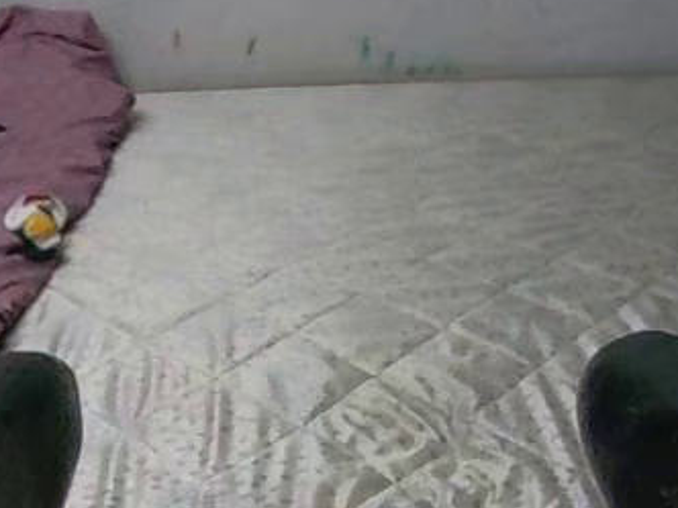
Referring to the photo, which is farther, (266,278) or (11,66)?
(11,66)

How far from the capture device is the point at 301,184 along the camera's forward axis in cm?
102.3

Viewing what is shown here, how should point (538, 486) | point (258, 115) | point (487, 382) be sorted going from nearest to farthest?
point (538, 486) < point (487, 382) < point (258, 115)

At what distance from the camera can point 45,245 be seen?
867 mm

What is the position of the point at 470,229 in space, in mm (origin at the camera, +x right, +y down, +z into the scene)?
(141, -24, 920)

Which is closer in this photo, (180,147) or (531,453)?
(531,453)

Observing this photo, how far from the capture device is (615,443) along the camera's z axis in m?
0.095

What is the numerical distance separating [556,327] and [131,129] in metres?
0.700

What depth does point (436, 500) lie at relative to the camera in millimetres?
572

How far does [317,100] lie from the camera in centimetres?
128.4

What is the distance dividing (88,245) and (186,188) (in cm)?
16.6

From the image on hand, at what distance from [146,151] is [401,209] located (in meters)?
0.372

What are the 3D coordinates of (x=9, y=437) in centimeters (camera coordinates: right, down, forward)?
(-3.2, 1.8, 7.7)

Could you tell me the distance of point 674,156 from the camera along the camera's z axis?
3.574 feet

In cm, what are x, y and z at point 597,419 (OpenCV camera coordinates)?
(3.1, 2.0, 10.1)

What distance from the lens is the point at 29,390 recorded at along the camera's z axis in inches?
3.37

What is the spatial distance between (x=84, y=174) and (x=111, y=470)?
1.670ft

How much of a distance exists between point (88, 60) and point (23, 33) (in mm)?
109

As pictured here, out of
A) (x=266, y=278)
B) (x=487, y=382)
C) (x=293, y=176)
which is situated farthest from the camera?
(x=293, y=176)

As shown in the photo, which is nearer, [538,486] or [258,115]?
[538,486]

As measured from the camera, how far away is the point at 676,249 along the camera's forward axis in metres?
0.882

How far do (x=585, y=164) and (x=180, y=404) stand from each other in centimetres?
63.7

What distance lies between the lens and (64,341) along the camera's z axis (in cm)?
74.5
